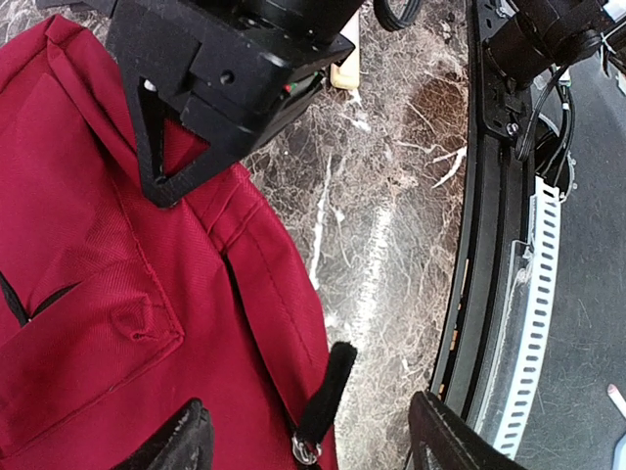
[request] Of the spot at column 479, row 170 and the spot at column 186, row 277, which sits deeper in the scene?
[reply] the spot at column 479, row 170
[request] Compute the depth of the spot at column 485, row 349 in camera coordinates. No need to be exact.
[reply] 10 inches
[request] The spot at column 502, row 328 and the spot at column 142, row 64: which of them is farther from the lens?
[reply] the spot at column 502, row 328
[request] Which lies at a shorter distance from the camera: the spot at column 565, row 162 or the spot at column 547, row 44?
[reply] the spot at column 547, row 44
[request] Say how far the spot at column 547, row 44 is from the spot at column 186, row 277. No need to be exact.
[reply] 13 inches
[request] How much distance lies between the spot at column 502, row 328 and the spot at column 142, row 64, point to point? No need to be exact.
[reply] 12 inches
